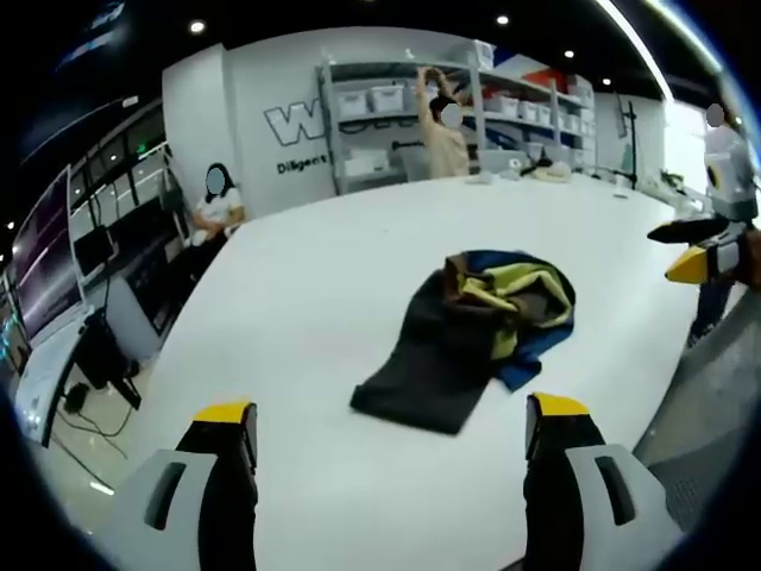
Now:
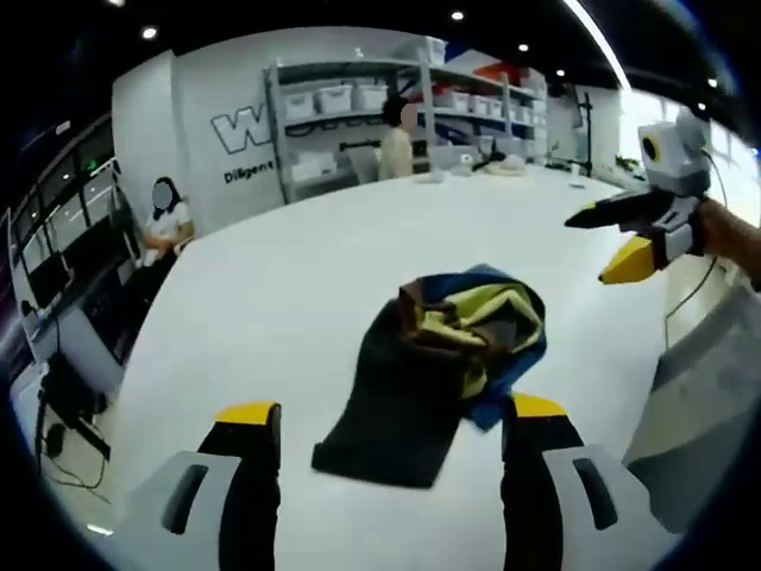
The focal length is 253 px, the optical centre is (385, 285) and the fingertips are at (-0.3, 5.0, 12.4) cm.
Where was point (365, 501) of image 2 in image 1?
[395, 441]
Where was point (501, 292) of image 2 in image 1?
[534, 270]
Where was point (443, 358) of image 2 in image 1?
[480, 315]
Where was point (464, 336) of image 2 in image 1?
[499, 301]
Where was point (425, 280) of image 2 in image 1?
[469, 253]
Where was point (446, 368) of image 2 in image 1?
[481, 325]
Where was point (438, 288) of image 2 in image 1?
[479, 261]
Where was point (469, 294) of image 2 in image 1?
[506, 268]
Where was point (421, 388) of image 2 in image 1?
[458, 344]
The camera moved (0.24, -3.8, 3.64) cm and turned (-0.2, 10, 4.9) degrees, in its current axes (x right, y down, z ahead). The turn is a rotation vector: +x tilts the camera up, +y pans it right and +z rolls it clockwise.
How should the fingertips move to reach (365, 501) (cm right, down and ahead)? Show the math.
In image 1: (395, 441)
Lens distortion: too large to triangulate
Estimated depth ~ 13.9 cm
Right of the camera ~ -1.5 cm
Down from the camera ~ 16.4 cm
Offset = (right, down, depth) - fingertips = (-1.5, 16.4, 13.9) - (-0.3, 5.0, 12.4) = (-1.2, 11.4, 1.5) cm
If I closed now, would that point be between the fingertips? no
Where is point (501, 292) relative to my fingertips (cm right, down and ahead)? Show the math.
In image 1: (534, 270)
Lens distortion: too large to triangulate
Estimated depth ~ 24.7 cm
Right of the camera ~ 12.2 cm
Down from the camera ~ 0.7 cm
Offset = (right, down, depth) - fingertips = (12.2, 0.7, 24.7) - (-0.3, 5.0, 12.4) = (12.5, -4.3, 12.3) cm
If I closed now, would that point be between the fingertips? no
